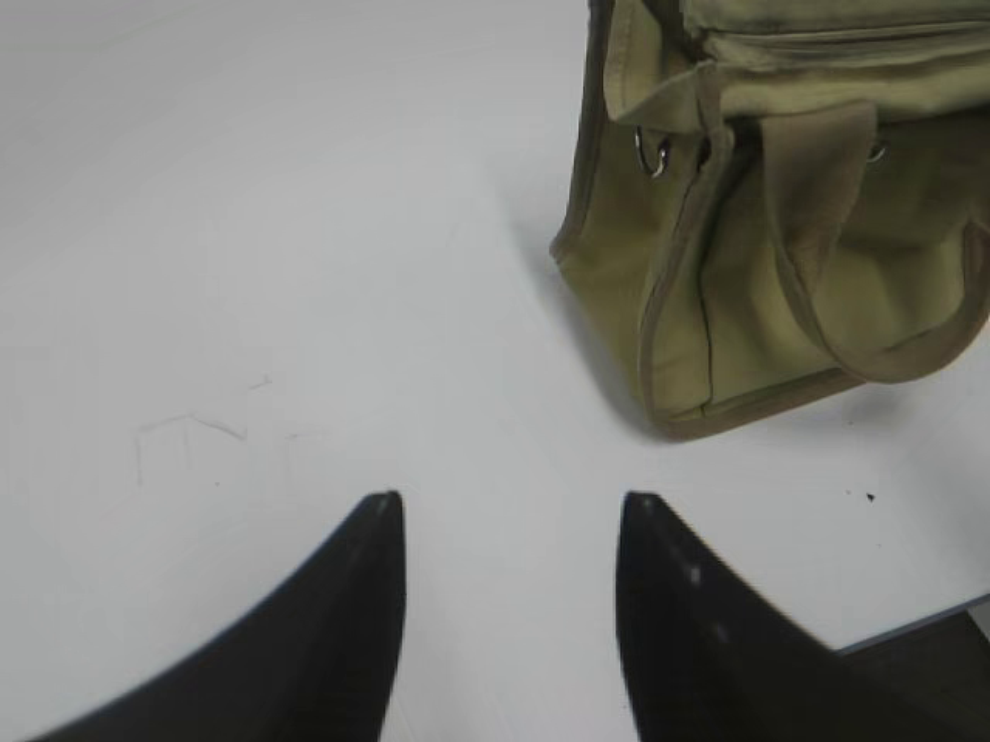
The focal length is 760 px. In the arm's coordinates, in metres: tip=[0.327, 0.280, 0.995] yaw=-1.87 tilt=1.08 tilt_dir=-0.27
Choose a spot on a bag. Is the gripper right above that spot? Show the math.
Bag: pixel (727, 296)
Where the gripper would land: below the picture
Gap right in the picture ≈ 0.104 m
Gap up in the picture ≈ 0.218 m
Picture right, in the arm's axes = (cos(yaw), sin(yaw)) = (cos(-1.87), sin(-1.87)) = (-0.295, -0.956)
Picture up, in the arm's axes = (-sin(yaw), cos(yaw)) = (0.956, -0.295)
Move = gap right × picture right + gap up × picture up = 0.104 × (-0.295, -0.956) + 0.218 × (0.956, -0.295) = (0.178, -0.164) m
New position = tip + move = (0.327, 0.280) + (0.178, -0.164) = (0.505, 0.116) m
Length of the move = √(0.178² + (-0.164)²) = 0.242 m
Lined up (within 0.02 m)? 0.242 ≥ 0.02, so no
